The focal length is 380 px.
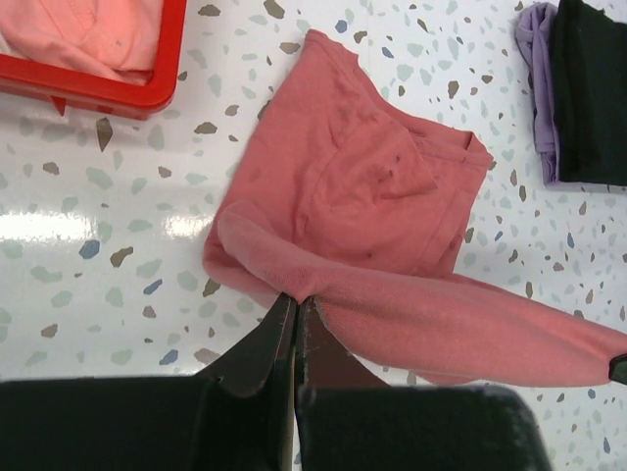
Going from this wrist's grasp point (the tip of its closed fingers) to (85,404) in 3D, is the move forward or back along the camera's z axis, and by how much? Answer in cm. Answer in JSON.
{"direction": "back", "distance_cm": 11.6}

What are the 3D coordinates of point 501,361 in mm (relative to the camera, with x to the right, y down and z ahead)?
(93, 63, 193)

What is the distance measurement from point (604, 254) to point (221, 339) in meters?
0.527

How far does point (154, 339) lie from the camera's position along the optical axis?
300 millimetres

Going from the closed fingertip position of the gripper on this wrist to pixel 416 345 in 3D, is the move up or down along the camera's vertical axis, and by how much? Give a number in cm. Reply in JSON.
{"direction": "down", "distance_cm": 2.2}

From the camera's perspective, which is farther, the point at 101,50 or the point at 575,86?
the point at 575,86

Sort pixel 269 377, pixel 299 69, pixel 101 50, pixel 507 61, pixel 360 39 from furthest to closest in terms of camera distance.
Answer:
pixel 507 61, pixel 360 39, pixel 299 69, pixel 101 50, pixel 269 377

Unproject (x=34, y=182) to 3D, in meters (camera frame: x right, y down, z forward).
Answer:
(-0.209, -0.041, 0.276)

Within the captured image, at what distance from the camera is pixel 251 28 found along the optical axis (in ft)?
1.145

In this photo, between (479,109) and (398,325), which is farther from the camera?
(479,109)

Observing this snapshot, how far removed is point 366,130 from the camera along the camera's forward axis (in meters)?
0.367

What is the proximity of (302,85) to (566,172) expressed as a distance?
1.106 feet

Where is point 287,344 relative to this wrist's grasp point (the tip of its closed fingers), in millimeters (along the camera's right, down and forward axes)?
(0, 2, -54)

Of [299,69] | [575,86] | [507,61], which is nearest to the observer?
[299,69]

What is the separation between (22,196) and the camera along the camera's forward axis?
0.272 metres

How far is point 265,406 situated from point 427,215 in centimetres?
36.6

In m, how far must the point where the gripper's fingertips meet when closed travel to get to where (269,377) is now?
0.076

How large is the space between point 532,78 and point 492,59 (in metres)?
0.067

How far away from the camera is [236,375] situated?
0.073 meters

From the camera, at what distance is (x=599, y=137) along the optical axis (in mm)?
427

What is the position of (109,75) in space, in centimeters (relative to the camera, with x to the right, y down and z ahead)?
(-15.1, -11.7, 27.2)

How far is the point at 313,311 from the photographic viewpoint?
0.119 m

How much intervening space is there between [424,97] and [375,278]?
0.329m

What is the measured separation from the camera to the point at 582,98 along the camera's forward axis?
430mm

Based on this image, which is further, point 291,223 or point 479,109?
point 479,109

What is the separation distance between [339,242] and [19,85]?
0.825 feet

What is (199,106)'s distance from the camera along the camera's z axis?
32.6 centimetres
